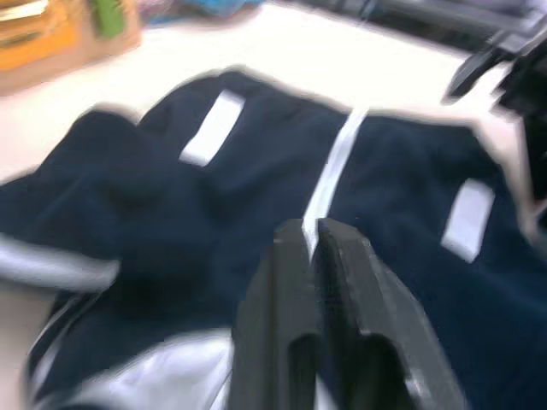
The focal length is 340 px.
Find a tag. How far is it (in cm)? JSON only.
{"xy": [466, 225], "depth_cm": 26.3}
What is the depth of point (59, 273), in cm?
16.1
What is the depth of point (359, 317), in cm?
6.0
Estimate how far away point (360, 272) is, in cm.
6.8
